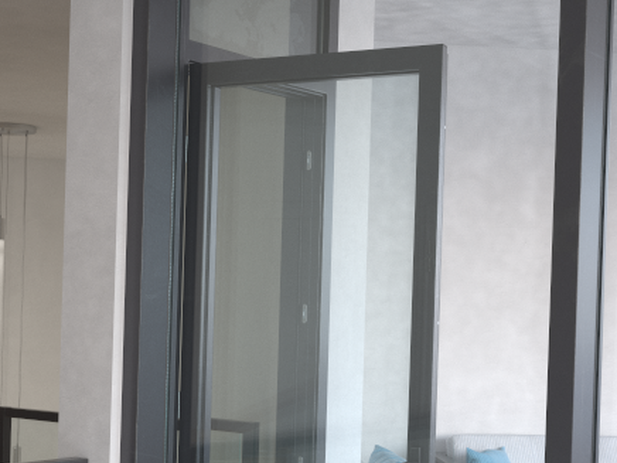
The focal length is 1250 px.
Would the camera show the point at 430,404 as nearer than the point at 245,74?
Yes

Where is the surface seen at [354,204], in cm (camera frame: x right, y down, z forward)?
(11, -7, 327)

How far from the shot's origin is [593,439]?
114 inches

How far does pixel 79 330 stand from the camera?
11.5 feet

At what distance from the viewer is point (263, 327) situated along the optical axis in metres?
3.38

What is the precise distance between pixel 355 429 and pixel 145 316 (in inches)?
27.1

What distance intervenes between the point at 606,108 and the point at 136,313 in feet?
4.42

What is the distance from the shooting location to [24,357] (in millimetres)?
9743

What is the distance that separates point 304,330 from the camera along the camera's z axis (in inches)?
131

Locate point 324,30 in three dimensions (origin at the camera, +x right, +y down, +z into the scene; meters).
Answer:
(0.04, -0.52, 3.35)

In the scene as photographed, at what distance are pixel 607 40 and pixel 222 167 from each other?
1082 millimetres

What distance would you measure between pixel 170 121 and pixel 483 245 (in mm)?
1019

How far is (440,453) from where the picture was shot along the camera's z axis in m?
3.08

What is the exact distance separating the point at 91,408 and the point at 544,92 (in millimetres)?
1478

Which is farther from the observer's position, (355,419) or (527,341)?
(355,419)

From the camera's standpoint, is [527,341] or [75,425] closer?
[527,341]

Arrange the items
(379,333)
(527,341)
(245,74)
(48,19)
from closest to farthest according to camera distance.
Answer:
(527,341)
(379,333)
(245,74)
(48,19)

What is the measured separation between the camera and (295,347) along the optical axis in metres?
3.33

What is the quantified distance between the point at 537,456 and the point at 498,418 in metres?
0.13

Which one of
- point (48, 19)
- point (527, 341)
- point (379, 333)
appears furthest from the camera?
point (48, 19)

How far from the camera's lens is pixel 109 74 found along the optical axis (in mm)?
3517

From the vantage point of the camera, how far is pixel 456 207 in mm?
3113

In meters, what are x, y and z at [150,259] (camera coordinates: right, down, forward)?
(-0.44, 0.08, 3.50)
